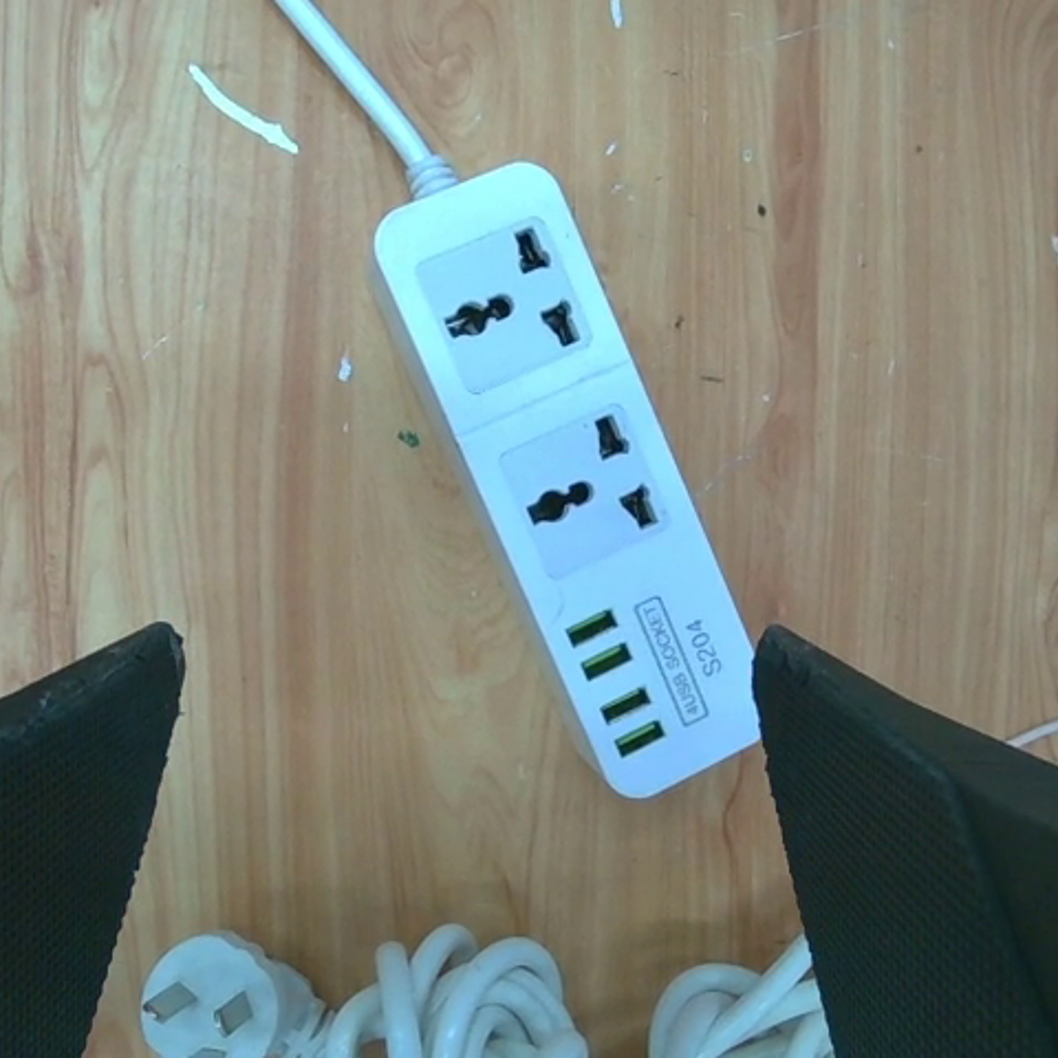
<question>Give me a length estimate for the white plug @ x=488, y=287.</question>
<answer>15.7 centimeters</answer>
